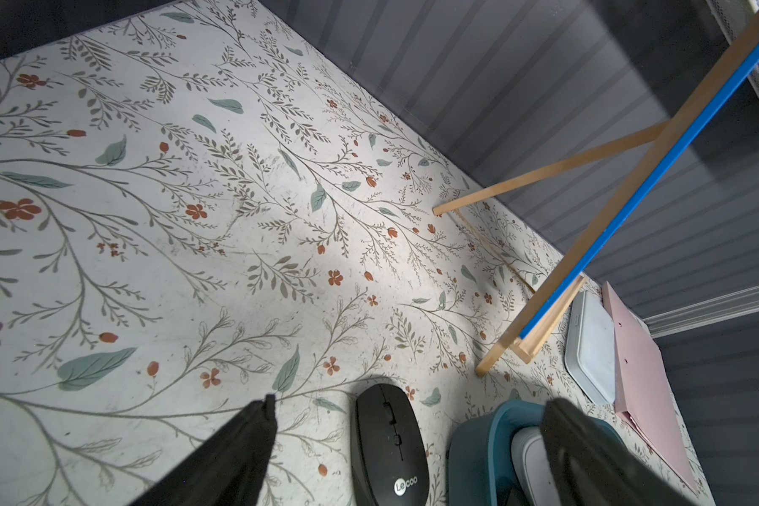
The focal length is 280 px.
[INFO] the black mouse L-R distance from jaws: Left by 0.5 inches.
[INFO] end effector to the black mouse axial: 2.8 inches.
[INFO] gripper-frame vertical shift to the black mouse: Down by 5.2 inches.
